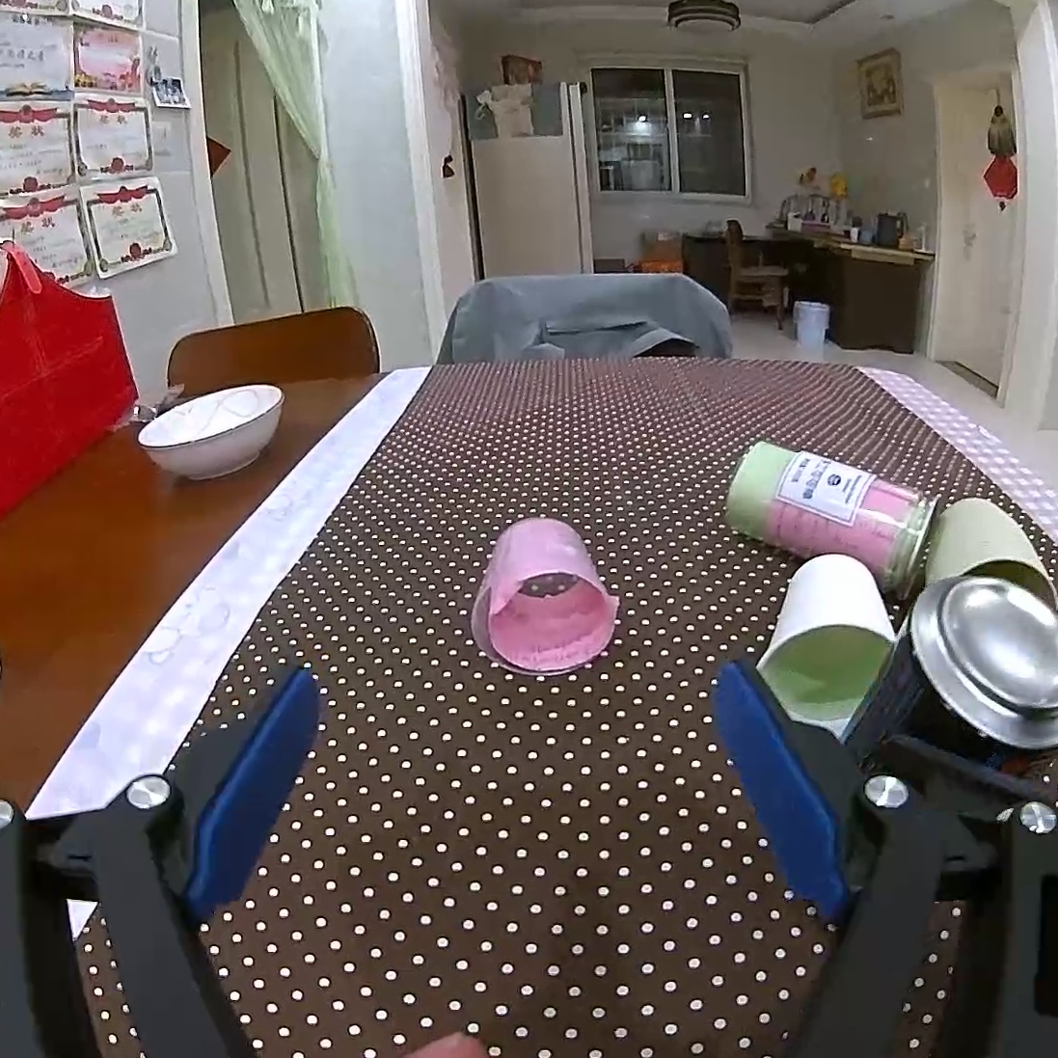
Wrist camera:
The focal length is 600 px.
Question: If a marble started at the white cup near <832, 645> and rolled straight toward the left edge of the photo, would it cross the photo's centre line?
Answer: yes

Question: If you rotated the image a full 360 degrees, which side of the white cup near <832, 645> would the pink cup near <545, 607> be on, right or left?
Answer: left

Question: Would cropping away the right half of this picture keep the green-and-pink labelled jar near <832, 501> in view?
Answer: no

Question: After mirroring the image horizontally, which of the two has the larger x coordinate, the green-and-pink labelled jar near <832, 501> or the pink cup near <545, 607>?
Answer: the pink cup

